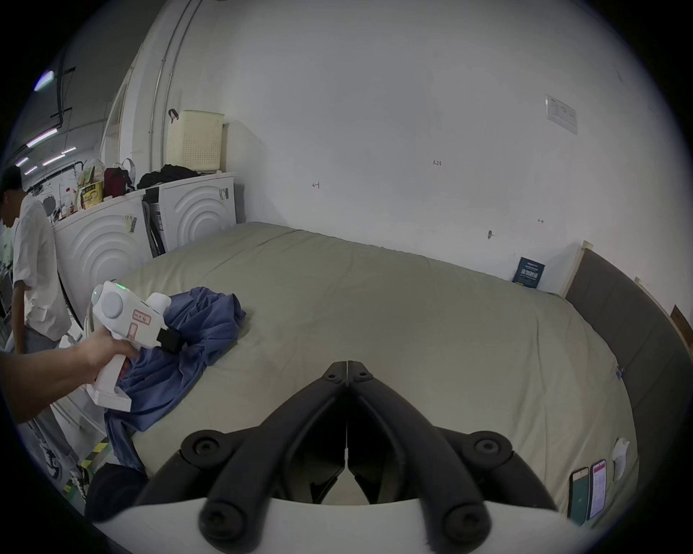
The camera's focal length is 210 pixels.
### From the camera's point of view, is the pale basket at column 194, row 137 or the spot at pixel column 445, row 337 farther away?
The pale basket at column 194, row 137

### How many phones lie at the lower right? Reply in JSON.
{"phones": 2}

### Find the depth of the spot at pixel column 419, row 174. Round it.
Roughly 34 in

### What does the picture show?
A fisheye view from a gripper facing a bed with a greenish-grey sheet, where a hand holds a white device against some blue cloth, with white front-loading machines and a person in the background.

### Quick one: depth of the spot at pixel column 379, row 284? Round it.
Roughly 26 in

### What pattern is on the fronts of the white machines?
They have round, concentric circular ridges.

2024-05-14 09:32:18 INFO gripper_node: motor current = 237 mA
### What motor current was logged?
237 mA

